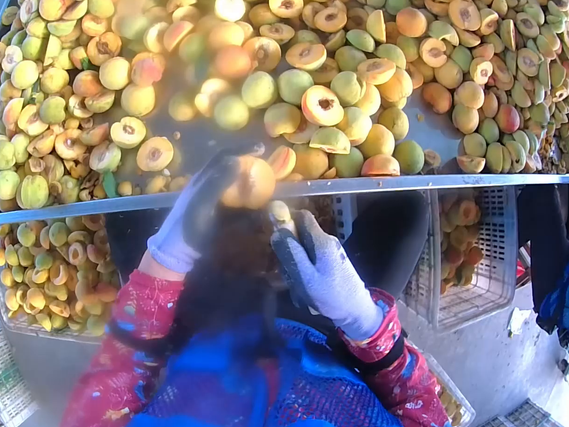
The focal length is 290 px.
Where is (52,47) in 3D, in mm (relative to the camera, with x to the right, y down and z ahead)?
(-415, -324, 333)

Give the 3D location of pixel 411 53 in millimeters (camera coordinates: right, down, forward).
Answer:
(258, -301, 449)

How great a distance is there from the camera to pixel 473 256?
0.901 metres

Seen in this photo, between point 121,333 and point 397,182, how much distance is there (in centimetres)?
45.1

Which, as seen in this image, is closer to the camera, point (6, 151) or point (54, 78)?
point (6, 151)

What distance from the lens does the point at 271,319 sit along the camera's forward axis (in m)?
0.458

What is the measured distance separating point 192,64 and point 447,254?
2.846ft

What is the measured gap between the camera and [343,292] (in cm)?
27.9

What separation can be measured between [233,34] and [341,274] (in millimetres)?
394

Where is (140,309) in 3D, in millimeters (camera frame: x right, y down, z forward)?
(-164, 114, 288)

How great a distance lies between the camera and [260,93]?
15.87 inches

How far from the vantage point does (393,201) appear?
536 mm

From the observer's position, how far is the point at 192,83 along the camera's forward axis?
42.7 centimetres

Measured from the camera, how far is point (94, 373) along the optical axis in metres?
0.252

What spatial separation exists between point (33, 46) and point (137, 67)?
257mm

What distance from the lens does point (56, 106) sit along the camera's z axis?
0.363 meters

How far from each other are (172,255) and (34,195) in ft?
1.028

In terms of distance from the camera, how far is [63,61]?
0.378m

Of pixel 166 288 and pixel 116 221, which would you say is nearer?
pixel 166 288

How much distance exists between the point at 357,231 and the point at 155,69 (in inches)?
18.90
